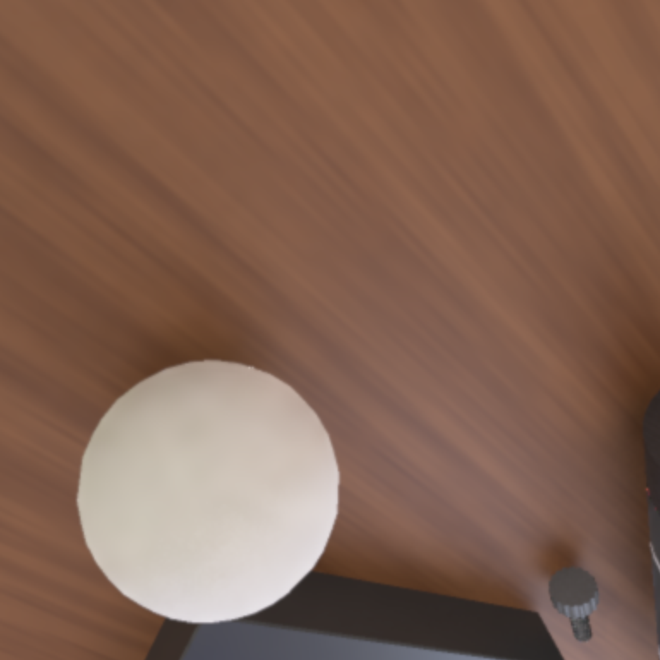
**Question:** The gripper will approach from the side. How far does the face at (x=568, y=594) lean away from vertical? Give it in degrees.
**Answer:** 0

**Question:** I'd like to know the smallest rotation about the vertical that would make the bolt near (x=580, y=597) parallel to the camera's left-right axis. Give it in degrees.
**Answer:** 71

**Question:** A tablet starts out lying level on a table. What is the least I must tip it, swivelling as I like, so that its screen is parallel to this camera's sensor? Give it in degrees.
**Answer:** 31

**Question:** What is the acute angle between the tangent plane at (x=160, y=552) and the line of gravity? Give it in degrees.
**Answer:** 65

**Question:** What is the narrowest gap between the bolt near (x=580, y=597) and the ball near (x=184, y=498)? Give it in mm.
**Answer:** 82

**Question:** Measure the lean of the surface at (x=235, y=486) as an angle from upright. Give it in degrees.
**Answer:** 52

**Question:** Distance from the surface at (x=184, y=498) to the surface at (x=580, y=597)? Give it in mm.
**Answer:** 120

